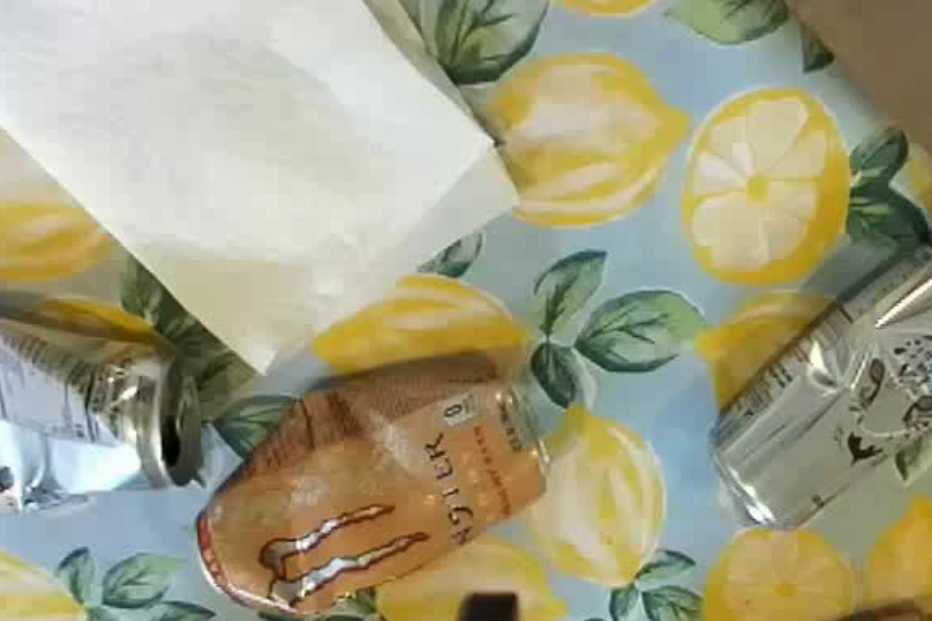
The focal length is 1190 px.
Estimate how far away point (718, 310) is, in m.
0.517
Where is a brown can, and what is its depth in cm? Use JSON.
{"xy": [396, 466], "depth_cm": 48.4}
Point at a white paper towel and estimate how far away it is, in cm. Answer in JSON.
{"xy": [166, 44], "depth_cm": 44.3}
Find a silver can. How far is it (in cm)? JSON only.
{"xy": [864, 385], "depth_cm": 49.2}
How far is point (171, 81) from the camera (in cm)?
44.9
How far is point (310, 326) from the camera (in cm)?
49.5
